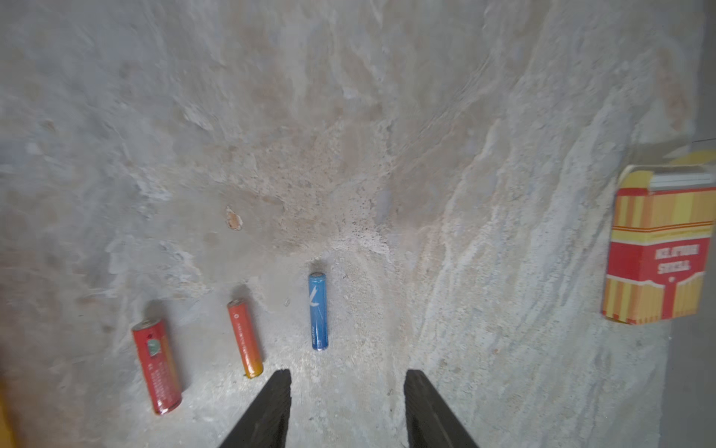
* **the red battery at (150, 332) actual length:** 5.0 cm
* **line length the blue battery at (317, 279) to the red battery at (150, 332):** 9.1 cm
